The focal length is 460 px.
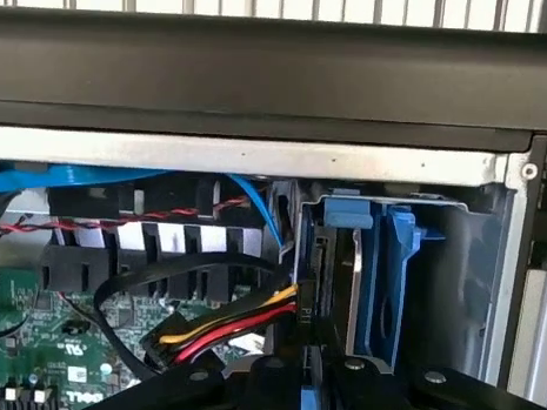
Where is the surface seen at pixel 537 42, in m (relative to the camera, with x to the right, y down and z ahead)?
(0.082, -0.050, 0.143)

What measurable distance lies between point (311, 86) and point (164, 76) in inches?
1.78

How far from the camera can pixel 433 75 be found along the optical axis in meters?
0.141

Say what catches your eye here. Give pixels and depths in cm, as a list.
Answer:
- disk (354, 304): 17.8 cm

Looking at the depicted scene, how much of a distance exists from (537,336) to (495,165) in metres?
0.259

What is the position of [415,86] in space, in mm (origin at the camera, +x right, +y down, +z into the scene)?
(43, -36, 141)

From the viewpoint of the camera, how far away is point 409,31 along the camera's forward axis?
5.68 inches

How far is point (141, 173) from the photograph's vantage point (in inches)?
6.55

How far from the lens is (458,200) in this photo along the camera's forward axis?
164 millimetres

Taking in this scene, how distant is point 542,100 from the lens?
141 millimetres

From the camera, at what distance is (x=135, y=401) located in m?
0.091

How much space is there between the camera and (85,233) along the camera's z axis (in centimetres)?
22.8

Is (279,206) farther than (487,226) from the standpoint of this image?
Yes

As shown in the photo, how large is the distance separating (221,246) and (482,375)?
0.408 feet

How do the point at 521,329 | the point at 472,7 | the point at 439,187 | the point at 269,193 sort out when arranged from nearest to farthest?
the point at 439,187 → the point at 269,193 → the point at 472,7 → the point at 521,329

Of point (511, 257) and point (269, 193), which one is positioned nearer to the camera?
point (511, 257)

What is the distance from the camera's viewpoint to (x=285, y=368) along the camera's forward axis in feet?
0.343

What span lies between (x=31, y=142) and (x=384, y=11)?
0.791 feet
